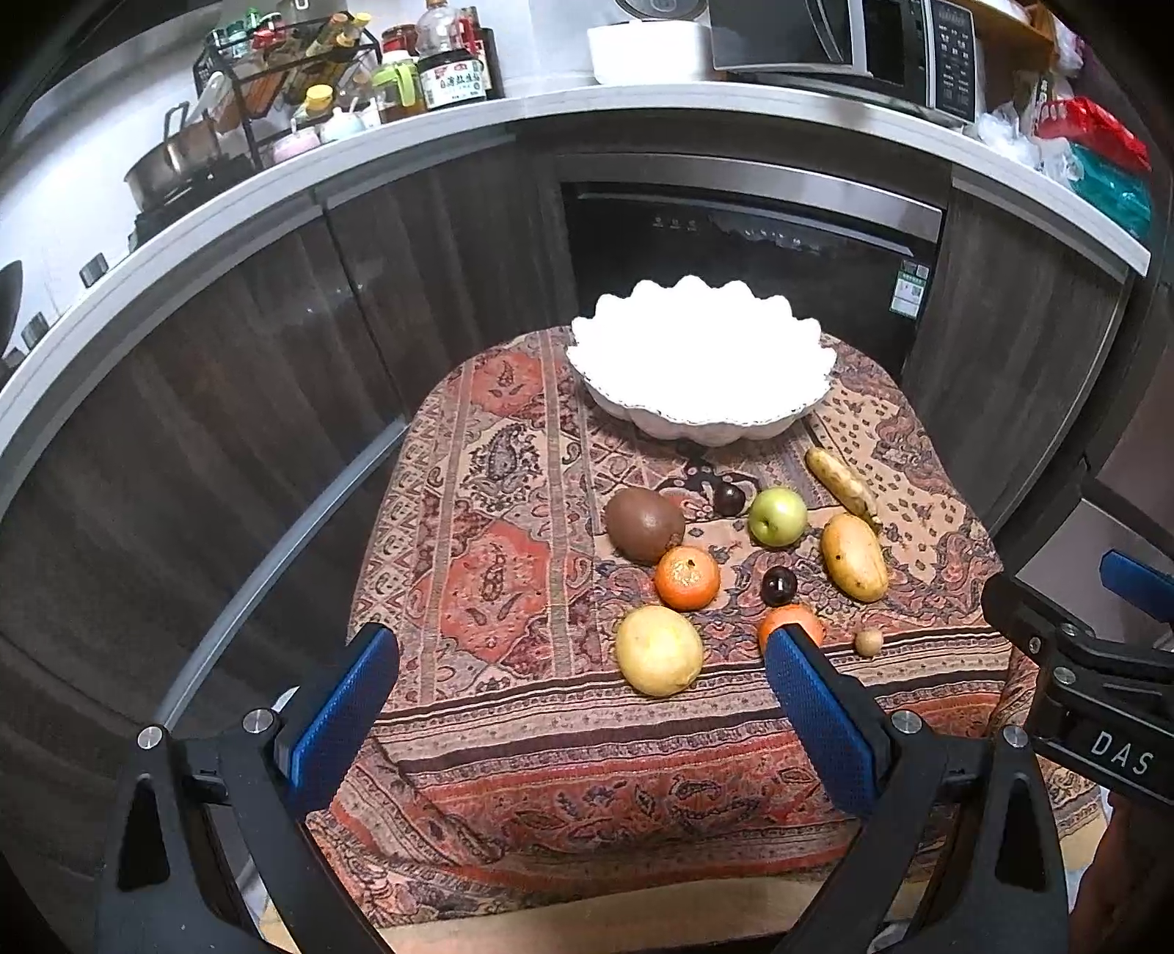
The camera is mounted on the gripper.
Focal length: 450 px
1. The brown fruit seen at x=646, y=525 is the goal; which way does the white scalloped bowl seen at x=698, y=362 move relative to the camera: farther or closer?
Closer
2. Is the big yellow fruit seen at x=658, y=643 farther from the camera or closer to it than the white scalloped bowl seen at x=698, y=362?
Closer
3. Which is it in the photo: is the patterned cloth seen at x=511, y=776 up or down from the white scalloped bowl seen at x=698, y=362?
Down
